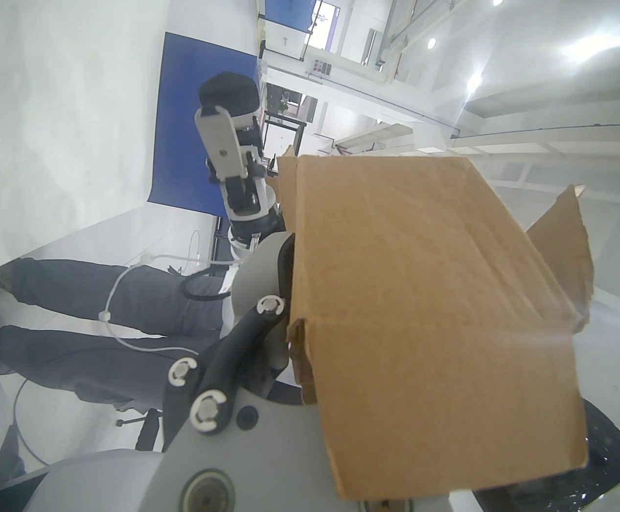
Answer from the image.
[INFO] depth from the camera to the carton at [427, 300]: 7.3 centimeters
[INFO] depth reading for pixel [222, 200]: 64.2 centimeters
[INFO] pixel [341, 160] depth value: 11.4 centimeters
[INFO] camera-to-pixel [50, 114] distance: 22.9 centimeters
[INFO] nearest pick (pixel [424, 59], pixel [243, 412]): pixel [243, 412]
